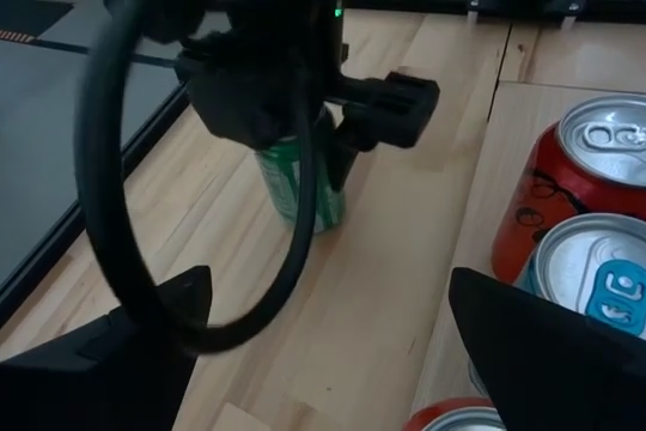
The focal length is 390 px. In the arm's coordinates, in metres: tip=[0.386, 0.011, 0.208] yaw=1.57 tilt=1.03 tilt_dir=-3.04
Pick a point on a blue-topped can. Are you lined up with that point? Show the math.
Blue-topped can: pixel (603, 261)
Spot straight below the gripper: (366, 430)
Error right in the picture: about 0.088 m
Error up in the picture: about 0.015 m
Picture right, in the arm's axes = (cos(yaw), sin(yaw)) = (cos(1.57), sin(1.57)) = (0.001, 1.000)
Picture up, in the arm's axes = (-sin(yaw), cos(yaw)) = (-1.000, 0.001)
Move = error right * picture right + error up * picture up = 0.088 * (0.001, 1.000) + 0.015 * (-1.000, 0.001) = (-0.015, 0.088) m
New position = tip + move = (0.386, 0.011) + (-0.015, 0.088) = (0.371, 0.099) m
Length of the move = sqrt((-0.015)^2 + 0.088^2) = 0.089 m
Lined up (within 0.02 m)? 0.089 >= 0.02, so no
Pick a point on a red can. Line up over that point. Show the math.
Red can: pixel (603, 161)
Spot straight below the gripper: (366, 430)
Error right in the picture: about 0.114 m
Error up in the picture: about 0.066 m
Picture right, in the arm's axes = (cos(yaw), sin(yaw)) = (cos(1.57), sin(1.57)) = (0.001, 1.000)
Picture up, in the arm's axes = (-sin(yaw), cos(yaw)) = (-1.000, 0.001)
Move = error right * picture right + error up * picture up = 0.114 * (0.001, 1.000) + 0.066 * (-1.000, 0.001) = (-0.066, 0.114) m
New position = tip + move = (0.386, 0.011) + (-0.066, 0.114) = (0.320, 0.125) m
Length of the move = sqrt((-0.066)^2 + 0.114^2) = 0.132 m
Lined up before the move (within 0.02 m)? 0.132 >= 0.02, so no
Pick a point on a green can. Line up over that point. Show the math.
Green can: pixel (279, 157)
Spot straight below the gripper: (366, 430)
Error right in the picture: about -0.039 m
Error up in the picture: about 0.152 m
Picture right, in the arm's axes = (cos(yaw), sin(yaw)) = (cos(1.57), sin(1.57)) = (0.001, 1.000)
Picture up, in the arm's axes = (-sin(yaw), cos(yaw)) = (-1.000, 0.001)
Move = error right * picture right + error up * picture up = -0.039 * (0.001, 1.000) + 0.152 * (-1.000, 0.001) = (-0.152, -0.039) m
New position = tip + move = (0.386, 0.011) + (-0.152, -0.039) = (0.234, -0.028) m
Length of the move = sqrt((-0.152)^2 + (-0.039)^2) = 0.157 m
Lined up before the move (within 0.02 m)? 0.157 >= 0.02, so no
